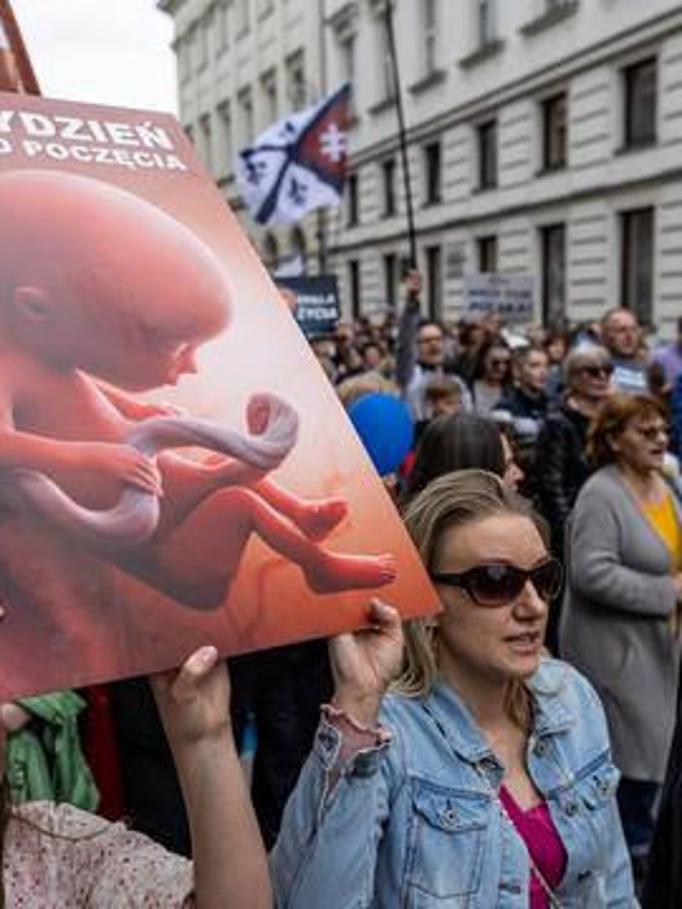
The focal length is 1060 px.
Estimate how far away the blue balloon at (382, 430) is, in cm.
427.7
